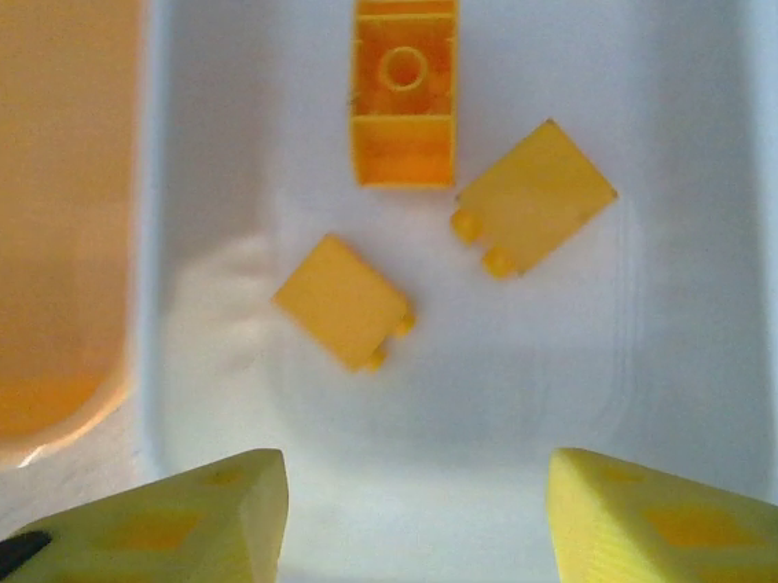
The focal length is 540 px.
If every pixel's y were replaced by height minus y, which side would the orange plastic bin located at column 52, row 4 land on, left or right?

left

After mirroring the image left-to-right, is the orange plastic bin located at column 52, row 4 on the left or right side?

right

